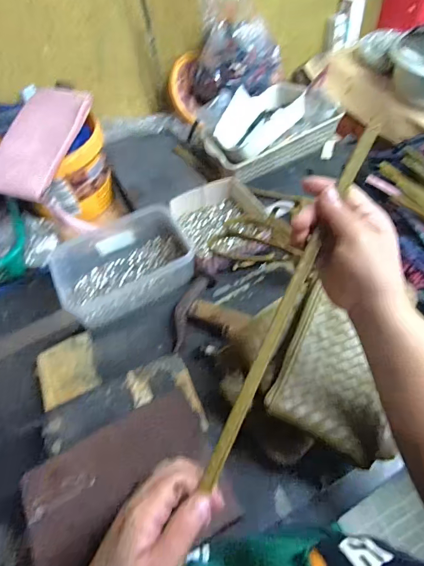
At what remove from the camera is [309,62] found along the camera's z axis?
89.2cm

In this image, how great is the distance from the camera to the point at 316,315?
413 mm

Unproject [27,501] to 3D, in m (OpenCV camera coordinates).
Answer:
(-0.176, 0.204, 0.391)

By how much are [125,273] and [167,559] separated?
41.4 cm

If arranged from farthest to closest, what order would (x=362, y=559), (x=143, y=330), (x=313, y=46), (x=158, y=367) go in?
(x=313, y=46), (x=143, y=330), (x=158, y=367), (x=362, y=559)

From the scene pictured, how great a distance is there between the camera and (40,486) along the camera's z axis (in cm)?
39.6

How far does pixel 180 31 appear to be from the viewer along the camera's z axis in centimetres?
72.3

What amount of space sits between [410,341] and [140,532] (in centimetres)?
22.6

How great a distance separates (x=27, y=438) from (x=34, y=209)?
1.213ft

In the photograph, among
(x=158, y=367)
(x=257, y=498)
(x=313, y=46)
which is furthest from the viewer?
(x=313, y=46)

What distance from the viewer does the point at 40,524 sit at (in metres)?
0.380

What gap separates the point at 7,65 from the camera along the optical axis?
61.0 centimetres

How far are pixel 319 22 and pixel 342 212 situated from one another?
84.8cm

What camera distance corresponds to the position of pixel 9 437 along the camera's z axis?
49.5 cm

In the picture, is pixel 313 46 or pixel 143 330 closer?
pixel 143 330

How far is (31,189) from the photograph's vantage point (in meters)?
0.545

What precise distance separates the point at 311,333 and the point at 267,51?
619 mm

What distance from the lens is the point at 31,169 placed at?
54.8 centimetres

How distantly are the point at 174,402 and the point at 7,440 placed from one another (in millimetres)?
223

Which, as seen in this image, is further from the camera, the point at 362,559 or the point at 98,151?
the point at 98,151

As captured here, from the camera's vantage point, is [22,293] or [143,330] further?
[22,293]

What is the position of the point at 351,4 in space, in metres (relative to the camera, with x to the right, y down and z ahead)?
(0.343, -0.687, 0.821)

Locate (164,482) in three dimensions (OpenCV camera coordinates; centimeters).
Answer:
(-3.4, 13.9, 28.8)
